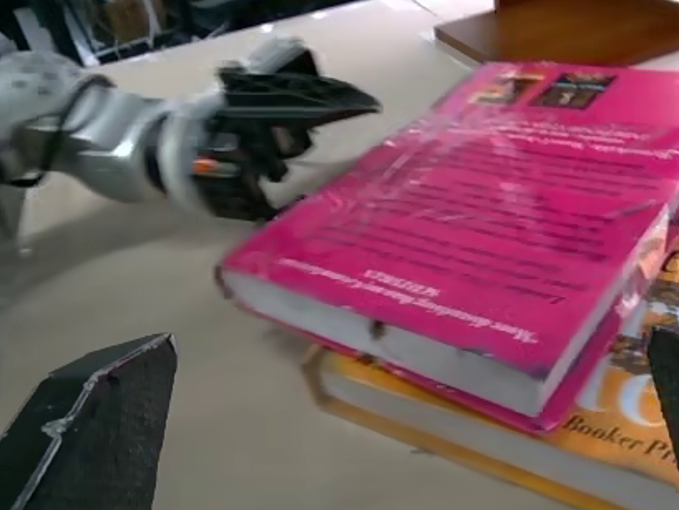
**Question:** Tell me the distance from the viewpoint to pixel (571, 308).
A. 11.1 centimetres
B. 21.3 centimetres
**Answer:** B

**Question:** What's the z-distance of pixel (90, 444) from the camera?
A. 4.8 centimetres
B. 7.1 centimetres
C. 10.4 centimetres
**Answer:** B

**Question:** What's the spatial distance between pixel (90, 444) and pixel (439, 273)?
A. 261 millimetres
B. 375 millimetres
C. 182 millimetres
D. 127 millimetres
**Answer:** C

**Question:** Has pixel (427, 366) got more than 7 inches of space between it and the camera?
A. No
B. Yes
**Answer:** B

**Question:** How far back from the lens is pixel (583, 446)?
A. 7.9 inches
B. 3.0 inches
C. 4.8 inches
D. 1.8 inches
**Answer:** A

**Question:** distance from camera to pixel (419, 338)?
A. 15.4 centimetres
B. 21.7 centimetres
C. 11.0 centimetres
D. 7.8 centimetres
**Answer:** B

